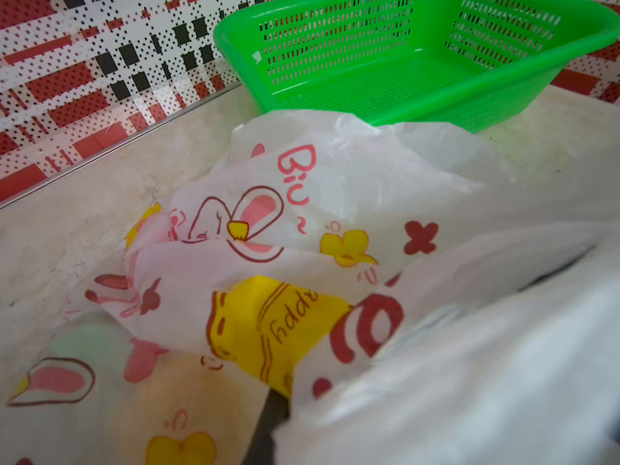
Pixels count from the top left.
[request] Tell me which of the spot at pixel (388, 64) and the spot at pixel (254, 29) sits nearer to the lens.
[reply] spot at pixel (254, 29)
[request] Is the spot at pixel (500, 85) nearer to the point the photo was taken from than the spot at pixel (37, 152)?
[reply] yep
[request] What is the direct line distance between the spot at pixel (20, 207) and the spot at pixel (124, 124) in centimeters? Just the number.
[reply] 16.4
[request] Tell me the distance between the camera and the spot at pixel (20, 207). Measure in centimeters. Just the number.
[reply] 28.0
